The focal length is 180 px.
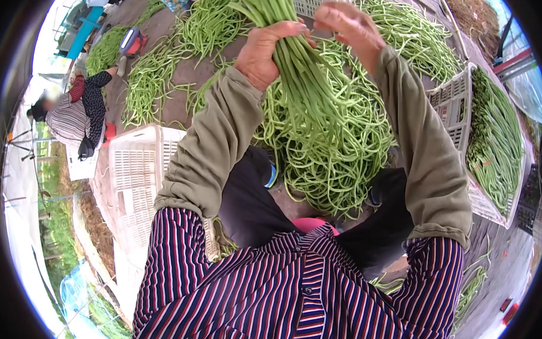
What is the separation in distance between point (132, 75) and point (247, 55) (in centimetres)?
141.8

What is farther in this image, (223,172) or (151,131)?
(151,131)

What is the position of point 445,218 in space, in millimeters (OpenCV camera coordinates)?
(204, 60, 135)

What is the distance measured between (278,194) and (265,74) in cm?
55.9

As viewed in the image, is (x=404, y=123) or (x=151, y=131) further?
(x=151, y=131)

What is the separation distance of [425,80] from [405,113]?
75.5cm

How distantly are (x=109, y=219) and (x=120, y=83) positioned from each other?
4.346 feet

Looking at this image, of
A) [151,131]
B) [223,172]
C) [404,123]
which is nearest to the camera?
[404,123]

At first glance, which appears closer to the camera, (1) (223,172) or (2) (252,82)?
(2) (252,82)

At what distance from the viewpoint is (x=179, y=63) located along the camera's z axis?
2.690 ft

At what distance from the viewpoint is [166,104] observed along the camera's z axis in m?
0.864

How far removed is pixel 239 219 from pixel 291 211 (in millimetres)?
395

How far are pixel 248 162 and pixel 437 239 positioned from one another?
0.352m

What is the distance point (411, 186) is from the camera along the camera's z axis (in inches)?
8.12

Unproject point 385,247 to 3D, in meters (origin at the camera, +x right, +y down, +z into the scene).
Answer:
(0.220, 0.152, 0.278)

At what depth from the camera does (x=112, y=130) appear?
3.587ft

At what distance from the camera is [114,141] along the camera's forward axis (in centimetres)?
59.2

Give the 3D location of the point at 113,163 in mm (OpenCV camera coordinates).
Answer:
(-732, -23, 612)

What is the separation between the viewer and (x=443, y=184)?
15.1cm

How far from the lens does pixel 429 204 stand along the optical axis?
0.159 metres

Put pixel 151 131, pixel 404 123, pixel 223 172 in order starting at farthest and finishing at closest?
1. pixel 151 131
2. pixel 223 172
3. pixel 404 123

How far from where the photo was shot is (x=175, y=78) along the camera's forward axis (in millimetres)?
832

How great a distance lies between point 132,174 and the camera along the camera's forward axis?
728 mm
